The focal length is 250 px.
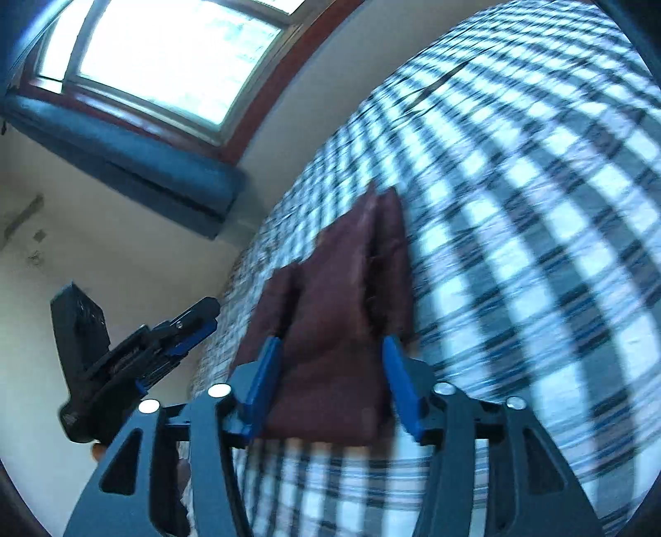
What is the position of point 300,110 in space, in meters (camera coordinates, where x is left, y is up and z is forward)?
(0.109, 0.524, 0.678)

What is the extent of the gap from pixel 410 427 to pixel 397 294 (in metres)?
0.108

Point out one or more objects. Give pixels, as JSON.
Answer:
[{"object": "garment", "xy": [339, 314]}]

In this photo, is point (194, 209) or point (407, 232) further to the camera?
point (194, 209)

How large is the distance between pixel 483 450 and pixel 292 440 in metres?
0.176

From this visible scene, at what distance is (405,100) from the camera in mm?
324

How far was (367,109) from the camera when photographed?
478 millimetres

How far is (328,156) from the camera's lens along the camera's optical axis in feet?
1.777

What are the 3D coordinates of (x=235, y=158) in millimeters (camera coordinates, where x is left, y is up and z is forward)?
(364, 427, 807)

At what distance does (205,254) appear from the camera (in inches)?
43.61

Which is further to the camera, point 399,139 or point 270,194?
point 270,194

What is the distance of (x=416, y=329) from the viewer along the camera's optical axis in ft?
0.501

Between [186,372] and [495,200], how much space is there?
138.9cm

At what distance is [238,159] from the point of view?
811 mm

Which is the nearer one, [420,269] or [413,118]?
[420,269]

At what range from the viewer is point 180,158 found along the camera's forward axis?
70.1 cm

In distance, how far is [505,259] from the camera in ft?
0.381

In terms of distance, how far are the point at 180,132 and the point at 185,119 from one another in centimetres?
6.0
